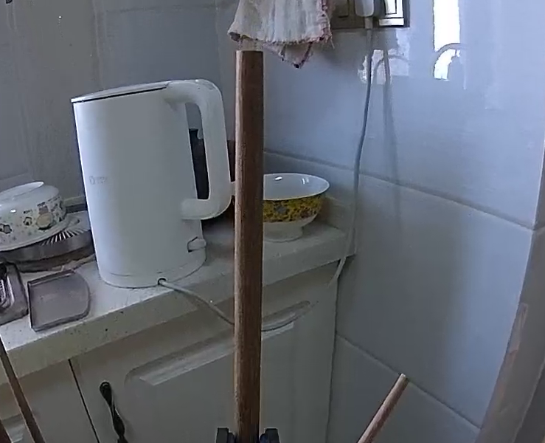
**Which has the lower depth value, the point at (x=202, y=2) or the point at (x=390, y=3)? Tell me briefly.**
Closer: the point at (x=390, y=3)

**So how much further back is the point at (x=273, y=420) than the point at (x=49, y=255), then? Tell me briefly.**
Depth difference is 13.3 centimetres.

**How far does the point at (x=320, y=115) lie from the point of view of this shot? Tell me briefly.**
Close to 72.0 centimetres.

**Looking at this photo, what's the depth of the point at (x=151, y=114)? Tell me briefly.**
That's 51.1 centimetres.

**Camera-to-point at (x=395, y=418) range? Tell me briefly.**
The point at (x=395, y=418) sits about 71.0 centimetres away.

